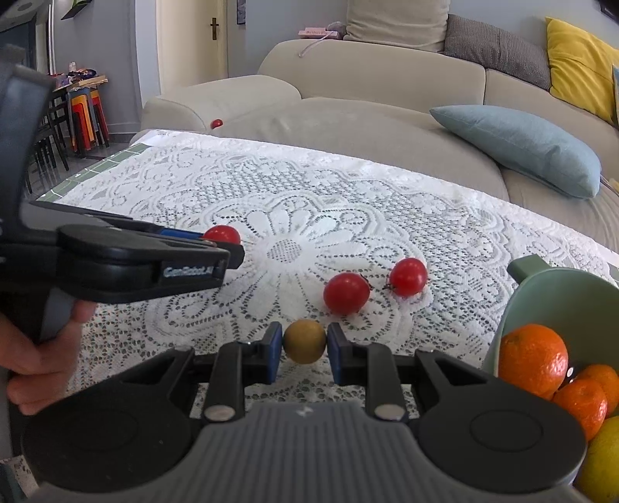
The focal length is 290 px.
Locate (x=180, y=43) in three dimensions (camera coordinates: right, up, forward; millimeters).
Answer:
(-1102, 1901, 1833)

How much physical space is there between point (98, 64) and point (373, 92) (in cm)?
245.3

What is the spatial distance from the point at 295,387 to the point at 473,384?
12.2 centimetres

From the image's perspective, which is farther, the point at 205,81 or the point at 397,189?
the point at 205,81

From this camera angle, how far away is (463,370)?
2.75 inches

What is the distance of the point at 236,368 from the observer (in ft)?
0.257

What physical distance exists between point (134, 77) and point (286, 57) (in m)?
1.462

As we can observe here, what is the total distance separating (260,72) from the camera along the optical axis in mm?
1138

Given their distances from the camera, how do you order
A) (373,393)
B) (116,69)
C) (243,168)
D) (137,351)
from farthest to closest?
1. (116,69)
2. (243,168)
3. (137,351)
4. (373,393)

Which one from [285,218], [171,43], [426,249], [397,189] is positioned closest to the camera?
[426,249]

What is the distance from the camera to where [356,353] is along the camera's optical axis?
10.6 cm

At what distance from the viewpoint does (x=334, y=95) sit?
1055mm

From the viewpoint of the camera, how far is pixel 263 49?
4.097 feet

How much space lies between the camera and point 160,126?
0.731 meters

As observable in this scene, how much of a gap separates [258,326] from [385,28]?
128.0 cm

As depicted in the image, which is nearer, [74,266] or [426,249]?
[74,266]

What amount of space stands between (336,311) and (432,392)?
14.0cm

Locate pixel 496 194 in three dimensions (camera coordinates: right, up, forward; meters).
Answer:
(0.351, 0.121, 0.442)

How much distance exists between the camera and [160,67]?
1.784m

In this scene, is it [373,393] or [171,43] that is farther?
[171,43]

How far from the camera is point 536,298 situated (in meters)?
0.125

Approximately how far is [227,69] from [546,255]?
122.26 inches

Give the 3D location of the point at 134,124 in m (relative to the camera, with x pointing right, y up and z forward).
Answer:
(-1.426, 1.134, 1.912)
